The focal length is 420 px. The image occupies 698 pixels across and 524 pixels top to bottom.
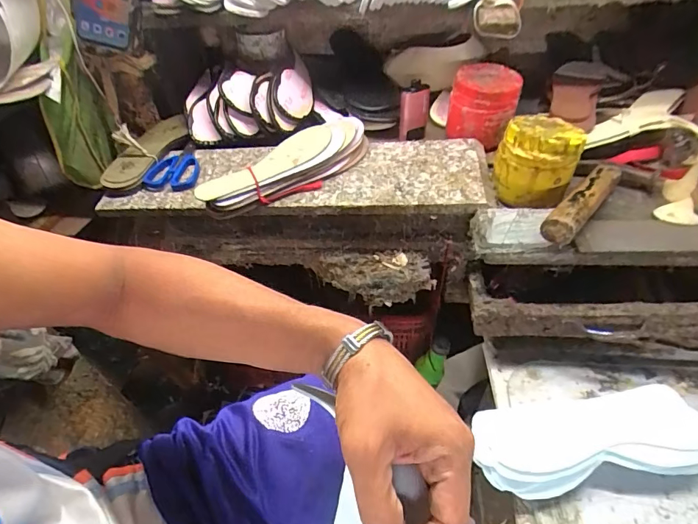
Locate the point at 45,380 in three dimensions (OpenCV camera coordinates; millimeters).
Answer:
(-497, 193, 654)

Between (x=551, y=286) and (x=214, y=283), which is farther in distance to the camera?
(x=551, y=286)

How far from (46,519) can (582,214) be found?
0.585 meters

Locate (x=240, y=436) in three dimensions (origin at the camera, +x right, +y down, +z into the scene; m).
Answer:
(-0.118, 0.190, 0.449)

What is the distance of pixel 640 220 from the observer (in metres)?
0.561

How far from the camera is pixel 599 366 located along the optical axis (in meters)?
0.584

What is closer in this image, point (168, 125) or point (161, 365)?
point (168, 125)

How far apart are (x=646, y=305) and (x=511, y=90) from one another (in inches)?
13.04

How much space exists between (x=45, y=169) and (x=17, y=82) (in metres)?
0.216

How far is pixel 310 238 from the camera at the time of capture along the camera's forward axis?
2.044 feet

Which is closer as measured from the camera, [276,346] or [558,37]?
[276,346]

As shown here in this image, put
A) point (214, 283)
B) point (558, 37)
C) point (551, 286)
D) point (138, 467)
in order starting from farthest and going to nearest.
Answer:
point (558, 37) > point (551, 286) > point (138, 467) > point (214, 283)

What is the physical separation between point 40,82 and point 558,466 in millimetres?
856

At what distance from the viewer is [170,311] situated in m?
0.334

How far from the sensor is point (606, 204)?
0.584 meters

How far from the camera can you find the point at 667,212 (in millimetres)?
550

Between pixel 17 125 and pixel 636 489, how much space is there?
1.059 m

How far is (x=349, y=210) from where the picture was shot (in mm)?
585

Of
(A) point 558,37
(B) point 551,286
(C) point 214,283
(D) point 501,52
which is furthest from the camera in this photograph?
(A) point 558,37

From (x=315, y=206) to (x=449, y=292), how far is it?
0.252 metres

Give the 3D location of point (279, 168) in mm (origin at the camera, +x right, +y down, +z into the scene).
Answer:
(-102, -134, 599)

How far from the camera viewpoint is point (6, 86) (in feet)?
1.910

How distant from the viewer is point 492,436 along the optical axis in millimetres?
479
